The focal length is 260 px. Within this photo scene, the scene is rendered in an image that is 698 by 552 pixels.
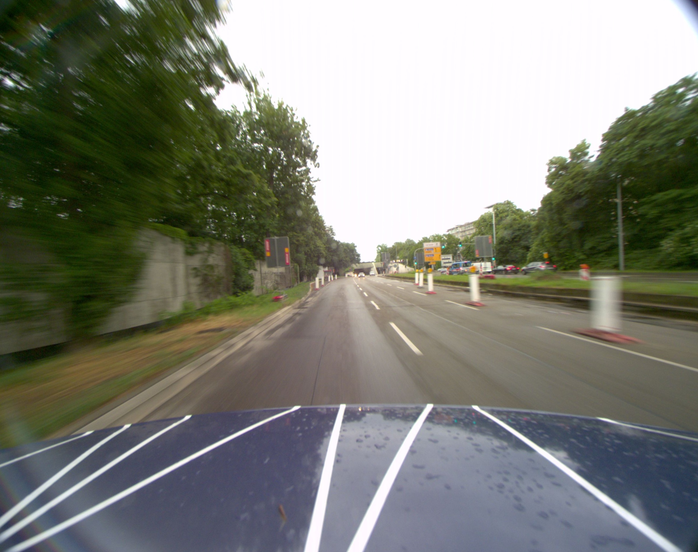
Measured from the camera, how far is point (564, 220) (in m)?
39.6

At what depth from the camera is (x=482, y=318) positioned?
28.6 ft

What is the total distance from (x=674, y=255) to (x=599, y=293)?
28275mm

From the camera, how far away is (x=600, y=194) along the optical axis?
3240cm

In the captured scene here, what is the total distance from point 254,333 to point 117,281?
10.4 feet

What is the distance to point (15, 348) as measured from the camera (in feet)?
24.5

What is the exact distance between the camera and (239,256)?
22306 millimetres

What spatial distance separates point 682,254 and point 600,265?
1025cm

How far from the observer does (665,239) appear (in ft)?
87.4

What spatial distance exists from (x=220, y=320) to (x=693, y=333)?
1349 cm

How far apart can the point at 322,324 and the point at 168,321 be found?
6878mm

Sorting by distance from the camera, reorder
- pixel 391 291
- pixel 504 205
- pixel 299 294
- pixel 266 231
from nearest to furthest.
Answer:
pixel 299 294, pixel 391 291, pixel 266 231, pixel 504 205

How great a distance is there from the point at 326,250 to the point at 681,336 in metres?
72.5

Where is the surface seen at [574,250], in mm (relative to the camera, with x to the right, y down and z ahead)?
(29481, -3266, 34523)

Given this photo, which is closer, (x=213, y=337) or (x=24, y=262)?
(x=213, y=337)

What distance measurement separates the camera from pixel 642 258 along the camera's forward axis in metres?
27.7

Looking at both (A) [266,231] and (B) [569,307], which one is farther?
(A) [266,231]

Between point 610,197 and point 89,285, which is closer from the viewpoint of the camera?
point 89,285

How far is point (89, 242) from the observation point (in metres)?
5.44

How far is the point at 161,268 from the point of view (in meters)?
10.4

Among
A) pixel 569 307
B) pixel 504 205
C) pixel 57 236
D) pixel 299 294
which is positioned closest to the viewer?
pixel 57 236

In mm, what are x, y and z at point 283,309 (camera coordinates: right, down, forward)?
(-3006, 1497, 11628)

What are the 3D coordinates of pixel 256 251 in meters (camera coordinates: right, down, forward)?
(-10.86, -2.84, 29.71)
